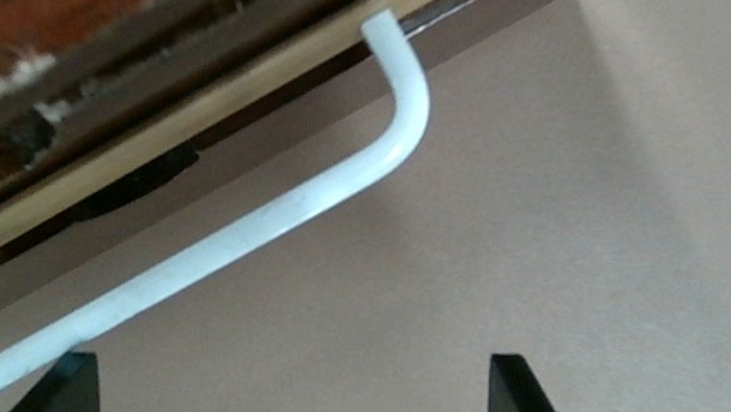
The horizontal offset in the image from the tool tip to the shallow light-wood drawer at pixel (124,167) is 3.5 centimeters left.
